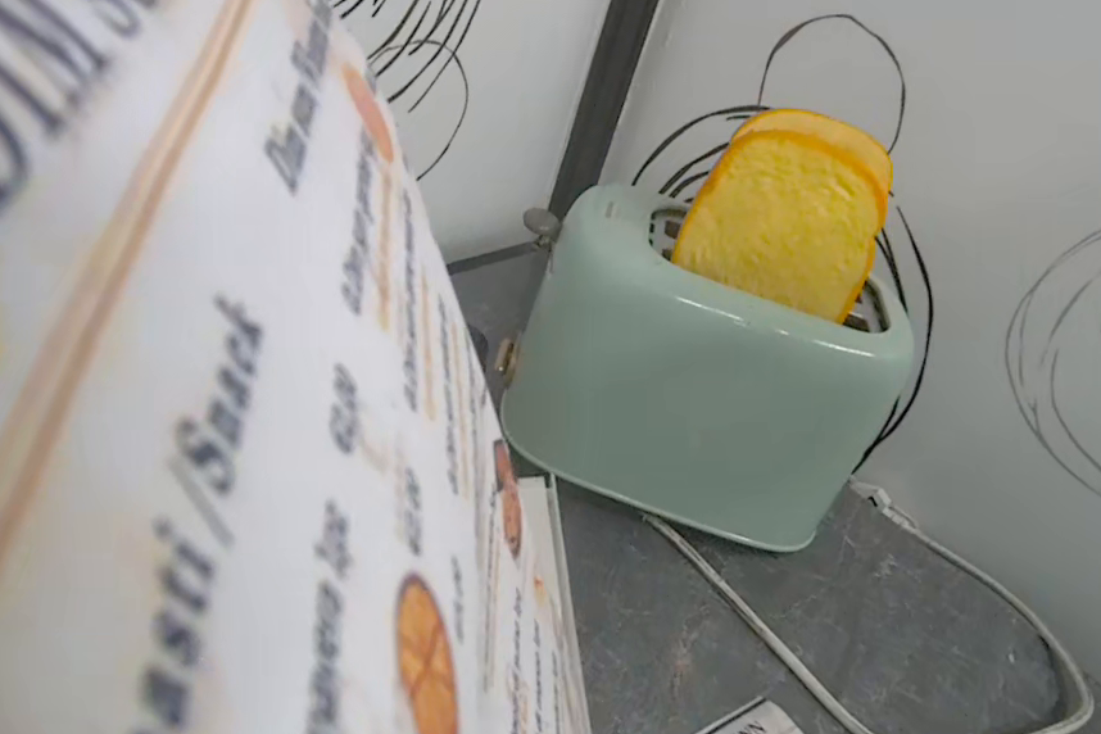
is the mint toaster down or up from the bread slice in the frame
down

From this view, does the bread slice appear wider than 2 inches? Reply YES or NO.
YES

